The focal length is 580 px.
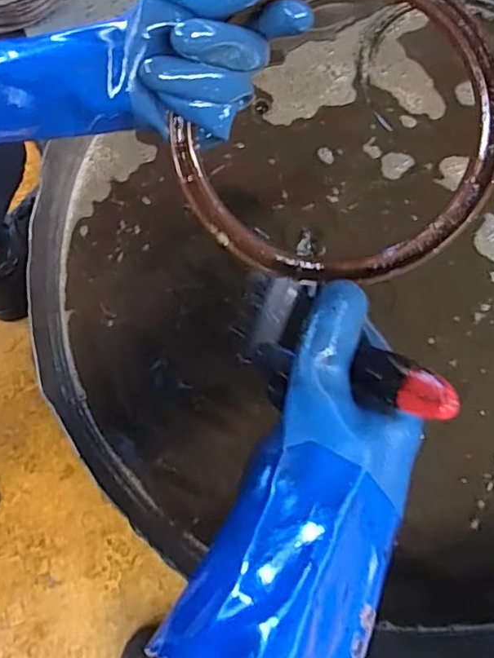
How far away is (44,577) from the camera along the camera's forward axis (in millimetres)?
734

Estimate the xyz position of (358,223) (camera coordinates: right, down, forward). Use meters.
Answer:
(0.092, -0.095, 0.499)

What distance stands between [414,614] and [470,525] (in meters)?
0.07

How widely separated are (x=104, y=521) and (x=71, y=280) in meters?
0.38

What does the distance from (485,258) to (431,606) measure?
0.850 ft

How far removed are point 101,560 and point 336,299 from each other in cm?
53.8

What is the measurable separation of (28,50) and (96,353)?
0.24m

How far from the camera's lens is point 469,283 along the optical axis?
501mm

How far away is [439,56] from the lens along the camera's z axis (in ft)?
1.75

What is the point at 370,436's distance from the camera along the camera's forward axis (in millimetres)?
320

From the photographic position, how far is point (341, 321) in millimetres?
334

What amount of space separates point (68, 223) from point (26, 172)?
6.19 inches

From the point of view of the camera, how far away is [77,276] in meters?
0.47

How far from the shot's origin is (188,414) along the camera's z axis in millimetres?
472

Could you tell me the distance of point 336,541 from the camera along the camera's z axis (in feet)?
0.96

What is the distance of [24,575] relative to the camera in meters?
0.73

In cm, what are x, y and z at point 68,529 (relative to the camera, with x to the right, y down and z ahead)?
(-21.8, 22.8, 74.2)

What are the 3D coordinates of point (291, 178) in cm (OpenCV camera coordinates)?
(3.7, -13.6, 50.2)
